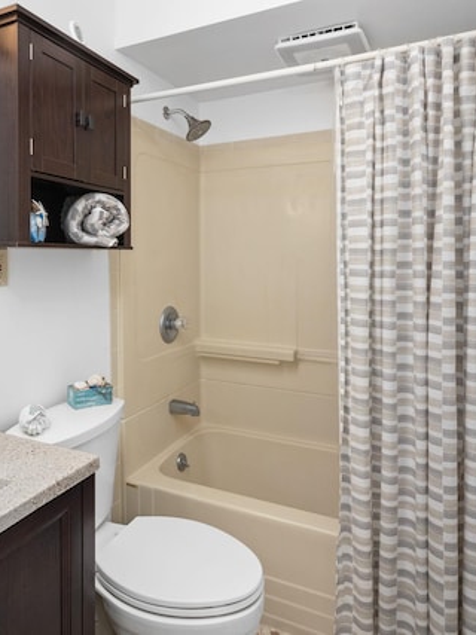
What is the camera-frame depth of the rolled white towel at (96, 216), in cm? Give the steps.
Opposite edges: (62, 221), (130, 220)
Actual size across the view ≈ 21.3 cm
Size in pixels = √((130 - 62)² + (221 - 220)²) = 68 px
Focal length ≈ 490 px
Distance = focal length × actual size / size in pixels = 490 × 21.3 / 68 = 153.5 cm
